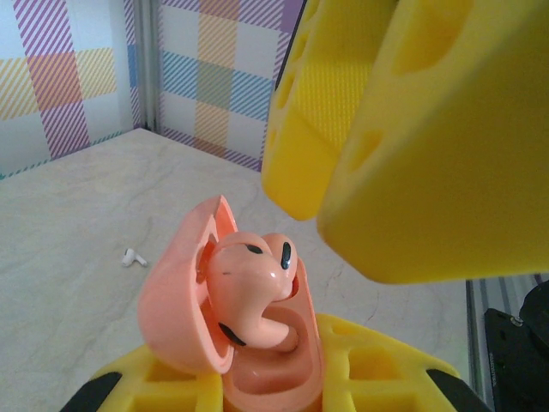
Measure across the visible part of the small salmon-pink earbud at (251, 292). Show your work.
Real size ≈ 2.2 cm
Endpoints: (251, 233), (251, 347)
Apparent size = 347 - 233 = 114 px
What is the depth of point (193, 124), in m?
0.793
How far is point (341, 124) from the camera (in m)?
0.080
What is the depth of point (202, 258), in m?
0.062
